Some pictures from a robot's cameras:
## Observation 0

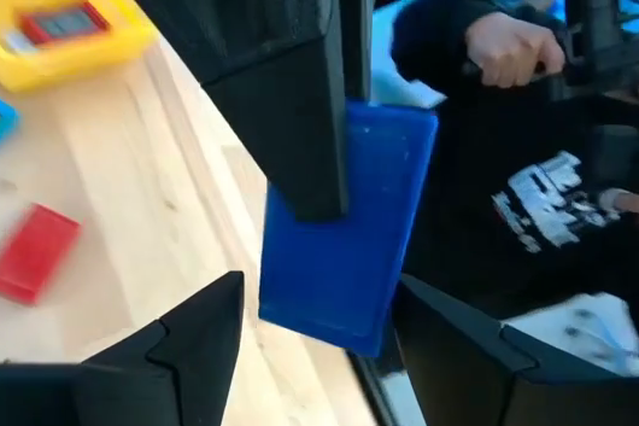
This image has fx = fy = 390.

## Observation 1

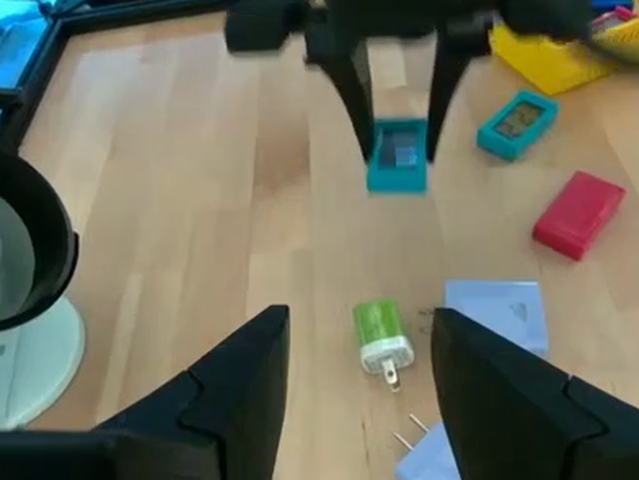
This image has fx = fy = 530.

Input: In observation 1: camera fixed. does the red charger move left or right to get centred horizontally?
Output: left
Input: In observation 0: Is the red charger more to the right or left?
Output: left
